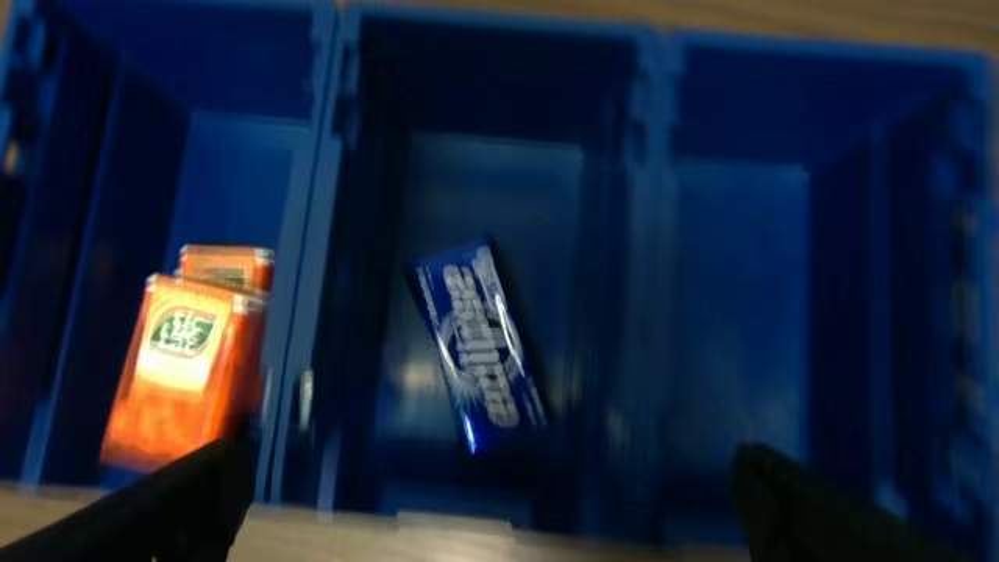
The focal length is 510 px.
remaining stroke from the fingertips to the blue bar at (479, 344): 90 mm
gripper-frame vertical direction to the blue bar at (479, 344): down
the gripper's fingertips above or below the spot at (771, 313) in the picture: below
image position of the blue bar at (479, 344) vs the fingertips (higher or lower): higher
